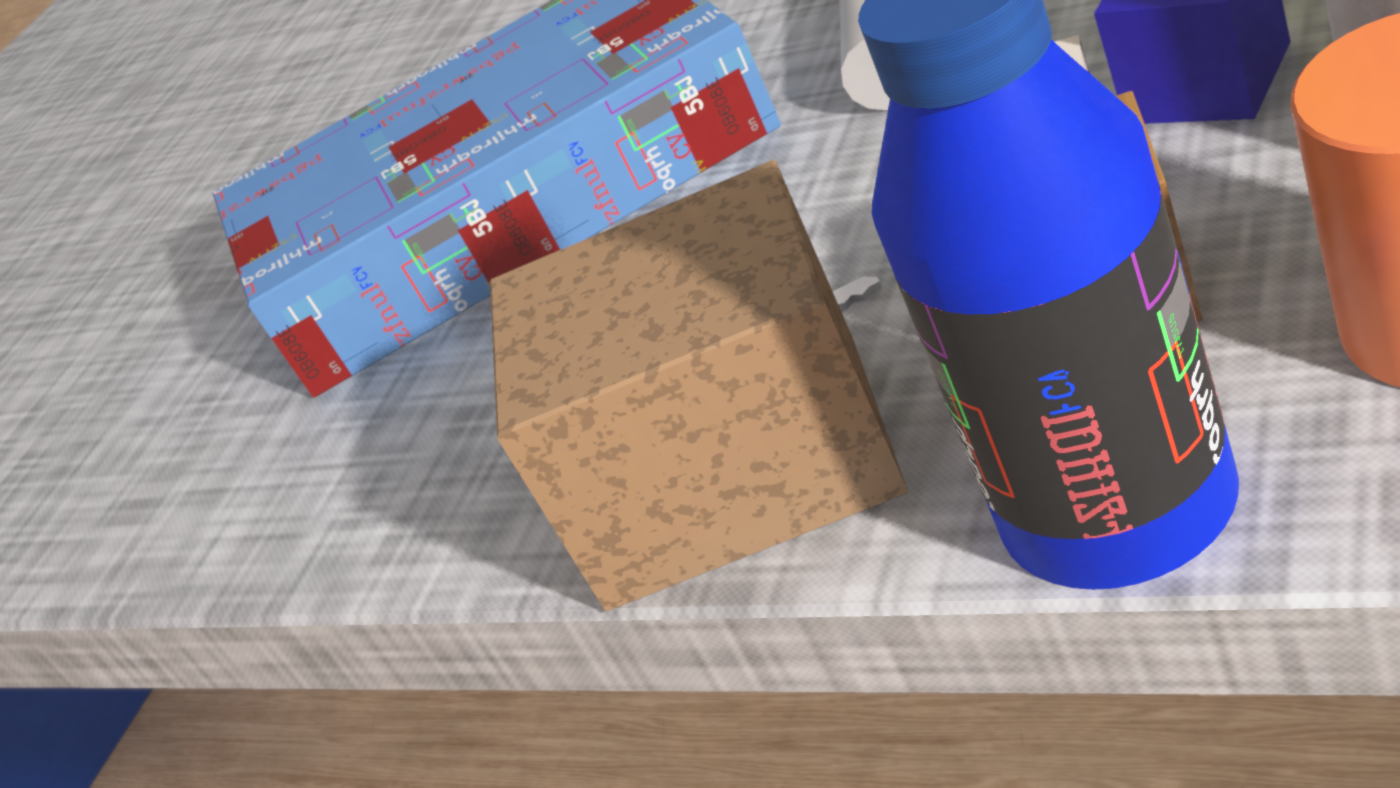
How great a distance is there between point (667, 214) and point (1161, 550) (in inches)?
5.45

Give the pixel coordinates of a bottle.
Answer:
(1047,293)

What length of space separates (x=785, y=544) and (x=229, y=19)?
0.541 meters

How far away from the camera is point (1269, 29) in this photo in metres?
0.438

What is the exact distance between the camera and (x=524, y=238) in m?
0.511

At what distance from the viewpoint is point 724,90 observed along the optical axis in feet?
1.678

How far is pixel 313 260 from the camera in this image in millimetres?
493

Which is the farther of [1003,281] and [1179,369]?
[1179,369]

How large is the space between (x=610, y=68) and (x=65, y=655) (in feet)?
0.771

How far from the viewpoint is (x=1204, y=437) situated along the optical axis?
322mm

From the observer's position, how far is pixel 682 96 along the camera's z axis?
19.97 inches

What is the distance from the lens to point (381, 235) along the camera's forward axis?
0.494 meters

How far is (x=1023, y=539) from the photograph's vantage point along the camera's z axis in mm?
337

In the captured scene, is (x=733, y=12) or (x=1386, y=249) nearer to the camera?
(x=1386, y=249)

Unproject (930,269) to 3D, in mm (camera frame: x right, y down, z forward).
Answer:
(40, -22, 294)

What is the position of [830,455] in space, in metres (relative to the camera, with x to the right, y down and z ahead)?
(0.029, 0.013, 0.368)

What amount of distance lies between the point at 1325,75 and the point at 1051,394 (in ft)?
0.293

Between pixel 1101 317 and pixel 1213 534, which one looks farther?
pixel 1213 534
